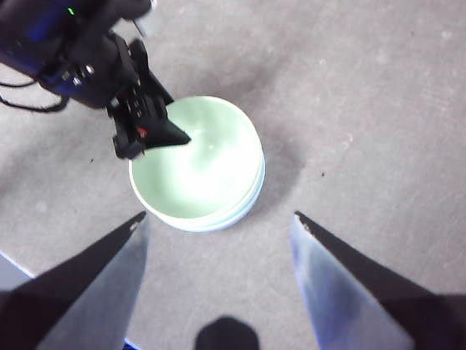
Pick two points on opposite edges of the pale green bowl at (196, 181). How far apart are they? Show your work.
Actual size ≈ 13.3 cm
Opposite edges: (162, 218), (237, 108)
Size in pixels = sqrt((237 - 162)^2 + (218 - 108)^2) = 133 px
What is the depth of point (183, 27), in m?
0.587
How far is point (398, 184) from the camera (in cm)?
40.3
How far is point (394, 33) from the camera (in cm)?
49.5
